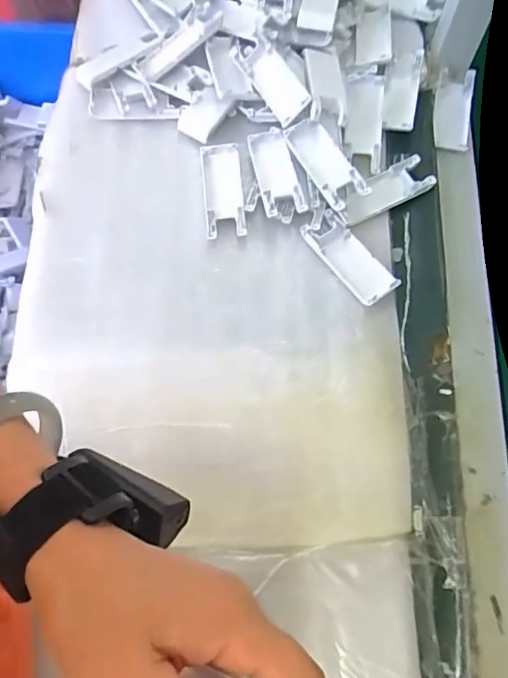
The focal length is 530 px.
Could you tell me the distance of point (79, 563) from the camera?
21.0 cm

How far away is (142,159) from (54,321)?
0.20 metres

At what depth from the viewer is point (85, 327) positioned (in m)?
0.49

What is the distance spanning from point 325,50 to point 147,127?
0.21 m

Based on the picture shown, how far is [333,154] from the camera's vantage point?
535 mm

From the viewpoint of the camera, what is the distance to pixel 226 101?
0.56 meters

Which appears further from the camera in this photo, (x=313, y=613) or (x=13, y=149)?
(x=13, y=149)

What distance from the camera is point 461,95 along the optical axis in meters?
0.59

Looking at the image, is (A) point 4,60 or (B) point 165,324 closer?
(B) point 165,324

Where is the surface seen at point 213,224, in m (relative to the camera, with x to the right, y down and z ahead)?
(-0.040, -0.114, 0.527)

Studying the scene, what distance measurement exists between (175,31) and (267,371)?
0.40m

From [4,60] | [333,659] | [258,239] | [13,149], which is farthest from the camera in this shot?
[13,149]

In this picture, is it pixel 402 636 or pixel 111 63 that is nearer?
pixel 402 636

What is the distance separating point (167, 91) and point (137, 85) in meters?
0.04

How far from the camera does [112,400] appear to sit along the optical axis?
45.8 centimetres

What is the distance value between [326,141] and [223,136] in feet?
0.35

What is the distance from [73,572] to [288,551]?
0.26 metres

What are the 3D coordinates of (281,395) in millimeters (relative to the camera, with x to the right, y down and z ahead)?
(24, 51, 471)

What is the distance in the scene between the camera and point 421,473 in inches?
17.87

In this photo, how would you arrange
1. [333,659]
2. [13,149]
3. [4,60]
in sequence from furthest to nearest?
[13,149]
[4,60]
[333,659]

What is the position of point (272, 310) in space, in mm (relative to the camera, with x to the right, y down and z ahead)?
(18, -27, 499)

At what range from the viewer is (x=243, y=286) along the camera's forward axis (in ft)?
1.67

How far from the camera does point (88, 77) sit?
575mm
